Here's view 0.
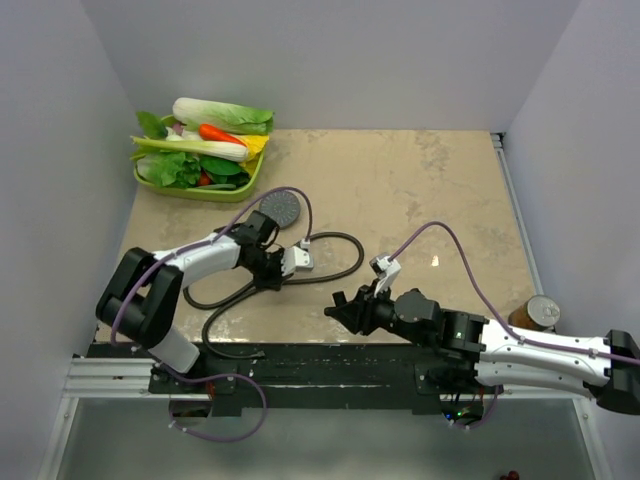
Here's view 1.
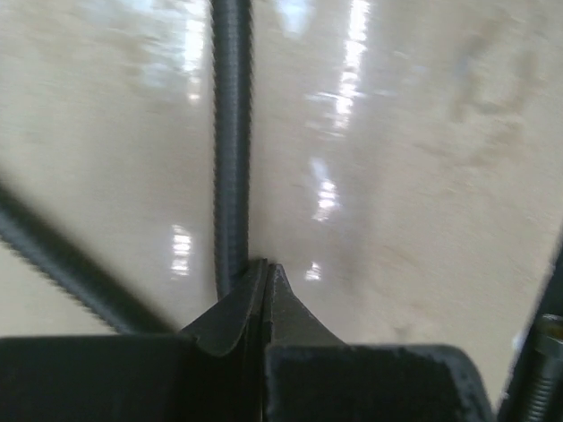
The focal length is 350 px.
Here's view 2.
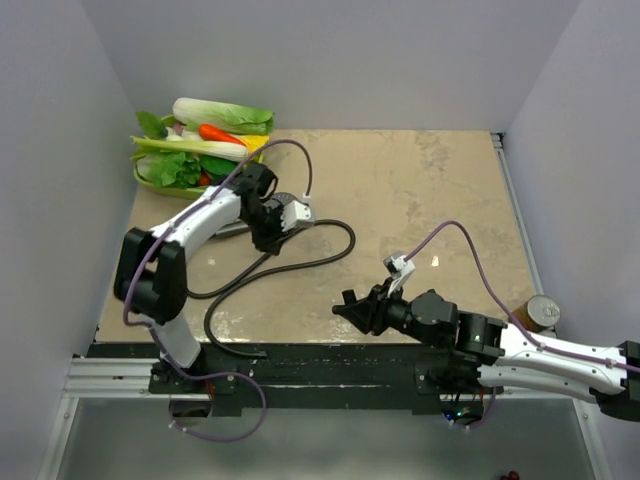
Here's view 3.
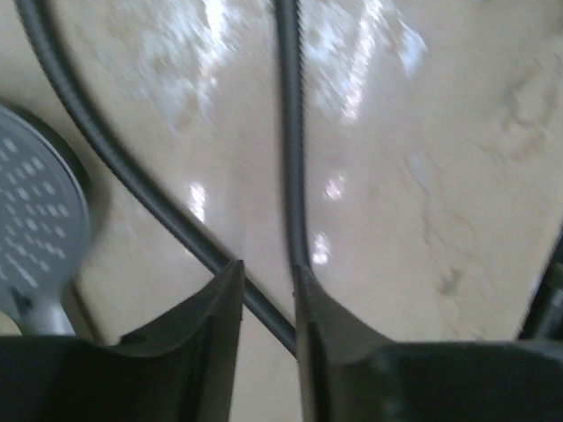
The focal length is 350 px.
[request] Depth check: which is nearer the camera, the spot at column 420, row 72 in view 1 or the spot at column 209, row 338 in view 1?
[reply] The spot at column 209, row 338 in view 1
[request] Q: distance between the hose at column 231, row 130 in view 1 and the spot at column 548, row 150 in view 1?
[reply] 135 millimeters
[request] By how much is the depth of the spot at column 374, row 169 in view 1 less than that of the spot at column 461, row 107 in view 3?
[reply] 65 millimeters
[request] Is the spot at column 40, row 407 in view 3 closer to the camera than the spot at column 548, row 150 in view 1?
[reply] Yes
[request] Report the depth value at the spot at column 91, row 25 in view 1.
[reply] 119 millimeters
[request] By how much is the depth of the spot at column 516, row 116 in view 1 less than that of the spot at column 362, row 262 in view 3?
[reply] 94 millimeters
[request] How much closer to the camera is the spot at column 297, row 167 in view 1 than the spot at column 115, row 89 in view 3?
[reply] 48 millimeters
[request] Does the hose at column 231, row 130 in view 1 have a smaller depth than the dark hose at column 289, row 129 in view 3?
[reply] Yes
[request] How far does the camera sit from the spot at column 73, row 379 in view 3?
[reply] 40 millimeters
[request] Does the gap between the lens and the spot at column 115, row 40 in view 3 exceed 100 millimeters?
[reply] Yes
